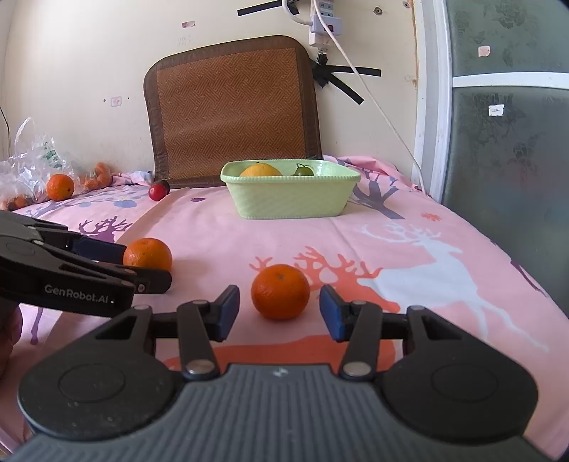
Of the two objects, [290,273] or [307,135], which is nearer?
[290,273]

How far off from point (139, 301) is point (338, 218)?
0.783ft

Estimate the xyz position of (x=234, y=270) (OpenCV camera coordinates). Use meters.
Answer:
(-0.036, 0.034, 0.213)

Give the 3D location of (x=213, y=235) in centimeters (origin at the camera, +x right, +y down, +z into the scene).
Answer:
(-6.9, 0.7, 27.3)

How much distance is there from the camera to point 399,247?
0.247 meters

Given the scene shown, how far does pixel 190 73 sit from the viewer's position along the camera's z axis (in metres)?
0.494

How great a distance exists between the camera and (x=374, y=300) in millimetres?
176

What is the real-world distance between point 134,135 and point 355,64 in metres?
0.554

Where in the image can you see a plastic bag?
(28,163)

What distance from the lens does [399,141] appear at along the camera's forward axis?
0.579 metres

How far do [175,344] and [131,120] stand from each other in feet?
2.002

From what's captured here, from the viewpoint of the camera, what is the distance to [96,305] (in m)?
0.104

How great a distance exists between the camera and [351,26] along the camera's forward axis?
1.537ft

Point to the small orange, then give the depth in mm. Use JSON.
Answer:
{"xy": [280, 291], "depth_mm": 155}

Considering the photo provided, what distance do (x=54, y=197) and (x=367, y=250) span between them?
0.606 metres

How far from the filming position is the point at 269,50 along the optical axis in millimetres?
479

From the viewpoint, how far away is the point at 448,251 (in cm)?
23.5

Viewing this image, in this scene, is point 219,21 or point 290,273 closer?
point 290,273

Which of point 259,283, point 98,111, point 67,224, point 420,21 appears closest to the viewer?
point 259,283
